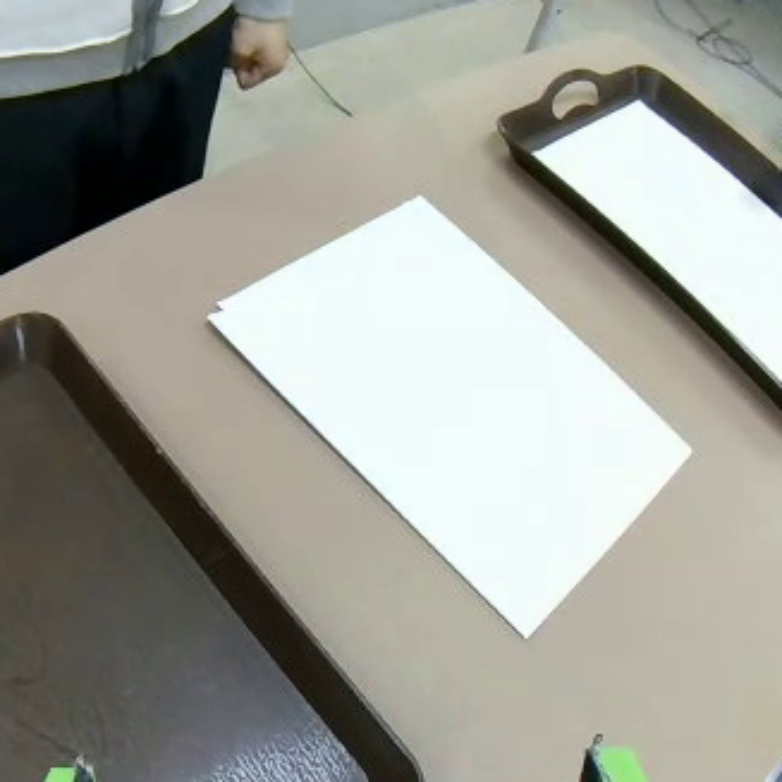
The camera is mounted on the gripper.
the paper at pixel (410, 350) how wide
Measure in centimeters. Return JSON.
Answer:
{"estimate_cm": 29.9}
